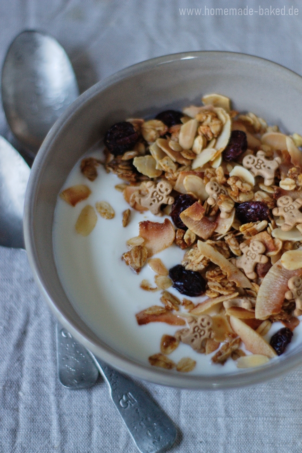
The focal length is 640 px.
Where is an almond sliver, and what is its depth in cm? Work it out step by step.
Position in the image: (252, 361)
Endpoints: (237, 363), (269, 359)
Apparent size = √((269 - 237)² + (363 - 359)²) = 32 px
Actual size ≈ 1.2 cm
Distance from the camera = focal length × actual size / apparent size = 640 × 1.2 / 32 = 24.0 cm
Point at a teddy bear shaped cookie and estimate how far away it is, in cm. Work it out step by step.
Position in the image: (153, 196)
Endpoints: (130, 198), (172, 197)
Apparent size = √((172 - 130)² + (198 - 197)²) = 42 px
Actual size ≈ 1.8 cm
Distance from the camera = focal length × actual size / apparent size = 640 × 1.8 / 42 = 27.4 cm
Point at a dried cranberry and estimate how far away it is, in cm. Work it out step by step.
Position in the image: (187, 281)
Endpoints: (170, 270), (204, 292)
Apparent size = √((204 - 170)² + (292 - 270)²) = 40 px
Actual size ≈ 1.6 cm
Distance from the camera = focal length × actual size / apparent size = 640 × 1.6 / 40 = 25.6 cm
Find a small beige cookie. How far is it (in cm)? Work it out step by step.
Position in the image: (262, 166)
Endpoints: (244, 157), (274, 173)
Apparent size = √((274 - 244)² + (173 - 157)²) = 34 px
Actual size ≈ 1.4 cm
Distance from the camera = focal length × actual size / apparent size = 640 × 1.4 / 34 = 26.4 cm
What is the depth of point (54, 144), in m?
0.267
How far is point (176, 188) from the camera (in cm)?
27.0
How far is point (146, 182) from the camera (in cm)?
27.2
